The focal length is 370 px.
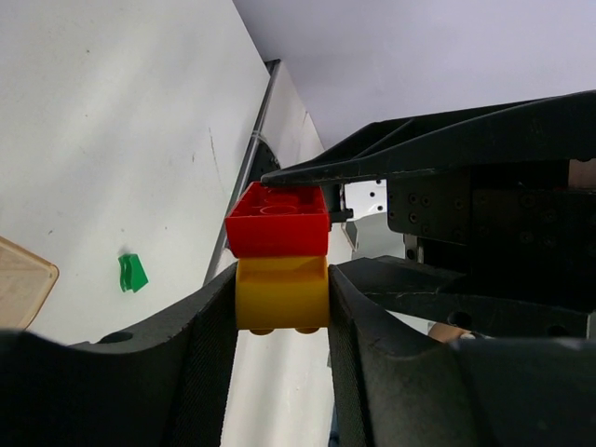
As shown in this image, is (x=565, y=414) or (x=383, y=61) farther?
(x=383, y=61)

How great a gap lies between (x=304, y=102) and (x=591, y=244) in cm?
69.3

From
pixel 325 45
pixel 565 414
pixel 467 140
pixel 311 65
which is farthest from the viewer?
pixel 311 65

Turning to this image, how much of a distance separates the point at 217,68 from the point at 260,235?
0.457 m

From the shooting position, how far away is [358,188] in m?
0.483

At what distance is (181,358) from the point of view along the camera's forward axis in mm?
71

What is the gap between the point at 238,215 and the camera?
0.386ft

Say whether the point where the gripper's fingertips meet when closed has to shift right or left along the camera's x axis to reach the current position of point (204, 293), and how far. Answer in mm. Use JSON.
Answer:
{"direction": "left", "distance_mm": 21}

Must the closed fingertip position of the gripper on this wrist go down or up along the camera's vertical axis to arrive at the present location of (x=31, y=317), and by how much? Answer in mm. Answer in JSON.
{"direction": "down", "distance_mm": 35}

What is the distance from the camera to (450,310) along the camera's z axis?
14.8 cm

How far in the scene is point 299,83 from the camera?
0.718 meters

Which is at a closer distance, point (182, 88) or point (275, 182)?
point (275, 182)

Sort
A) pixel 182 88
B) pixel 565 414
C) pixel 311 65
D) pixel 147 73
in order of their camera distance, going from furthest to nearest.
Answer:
pixel 311 65
pixel 182 88
pixel 147 73
pixel 565 414

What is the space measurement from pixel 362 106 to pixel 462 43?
0.699ft

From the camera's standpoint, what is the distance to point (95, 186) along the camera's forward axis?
12.72 inches

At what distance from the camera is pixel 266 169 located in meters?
0.598

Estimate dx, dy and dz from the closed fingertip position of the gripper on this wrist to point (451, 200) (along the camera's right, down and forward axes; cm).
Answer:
(7.8, -2.9, 2.1)

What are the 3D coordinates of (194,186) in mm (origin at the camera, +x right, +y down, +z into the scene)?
(-126, -48, 448)

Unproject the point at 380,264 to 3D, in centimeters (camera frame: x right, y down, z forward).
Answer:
(4.2, 1.9, 18.2)

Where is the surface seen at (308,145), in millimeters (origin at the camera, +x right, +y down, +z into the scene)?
(26, -174, 793)

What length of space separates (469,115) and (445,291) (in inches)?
2.91

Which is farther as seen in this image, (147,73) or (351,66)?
(351,66)

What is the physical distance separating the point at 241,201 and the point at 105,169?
0.260m

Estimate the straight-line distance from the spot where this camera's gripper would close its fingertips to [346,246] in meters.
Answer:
0.923

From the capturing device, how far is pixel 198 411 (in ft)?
0.272

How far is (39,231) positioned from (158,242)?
12.4 centimetres

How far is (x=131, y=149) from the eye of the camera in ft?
1.186
